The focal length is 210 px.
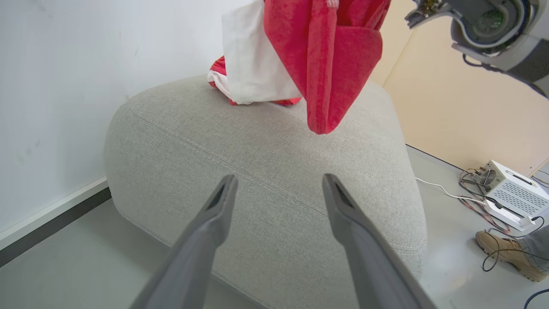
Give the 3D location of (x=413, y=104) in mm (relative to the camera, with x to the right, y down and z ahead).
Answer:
(902, -387, 1346)

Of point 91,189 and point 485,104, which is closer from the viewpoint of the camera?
point 91,189

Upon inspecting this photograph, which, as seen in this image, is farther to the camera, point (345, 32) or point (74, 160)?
point (74, 160)

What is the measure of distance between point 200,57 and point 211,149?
18.22 inches

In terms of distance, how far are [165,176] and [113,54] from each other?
0.30 m

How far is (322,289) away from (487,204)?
1.35 metres

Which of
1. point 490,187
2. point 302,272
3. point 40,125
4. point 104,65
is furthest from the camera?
point 490,187

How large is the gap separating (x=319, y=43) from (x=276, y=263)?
0.27 m

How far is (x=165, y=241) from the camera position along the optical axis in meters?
0.39

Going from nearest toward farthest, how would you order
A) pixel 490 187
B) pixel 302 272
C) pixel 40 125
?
pixel 302 272 → pixel 40 125 → pixel 490 187

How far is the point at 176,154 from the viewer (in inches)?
11.73

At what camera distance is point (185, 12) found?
19.84 inches

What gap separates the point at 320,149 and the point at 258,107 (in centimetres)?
13.3

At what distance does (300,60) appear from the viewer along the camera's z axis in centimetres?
20.7

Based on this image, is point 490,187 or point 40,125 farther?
point 490,187

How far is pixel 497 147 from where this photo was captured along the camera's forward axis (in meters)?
1.28

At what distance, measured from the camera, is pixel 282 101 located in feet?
1.27

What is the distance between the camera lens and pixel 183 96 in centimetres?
35.1

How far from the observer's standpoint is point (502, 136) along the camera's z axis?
124.6 centimetres

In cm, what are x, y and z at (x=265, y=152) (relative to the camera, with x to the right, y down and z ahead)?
(-1.3, -1.5, 30.2)

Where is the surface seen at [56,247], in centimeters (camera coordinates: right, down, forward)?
(-46.0, 17.8, 41.7)

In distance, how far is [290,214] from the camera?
270 mm

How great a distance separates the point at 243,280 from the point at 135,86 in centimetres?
47.7
